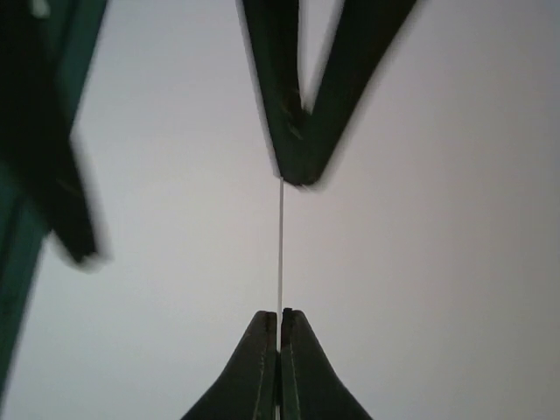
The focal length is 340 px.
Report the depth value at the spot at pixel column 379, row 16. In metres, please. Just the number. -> 0.065
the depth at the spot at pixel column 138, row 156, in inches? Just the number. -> 21.2
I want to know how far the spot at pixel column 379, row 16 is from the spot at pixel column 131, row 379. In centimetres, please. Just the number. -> 53.3
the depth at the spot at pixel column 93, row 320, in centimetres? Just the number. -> 48.5
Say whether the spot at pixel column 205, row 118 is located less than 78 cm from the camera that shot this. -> yep
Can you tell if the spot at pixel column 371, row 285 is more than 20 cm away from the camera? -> yep
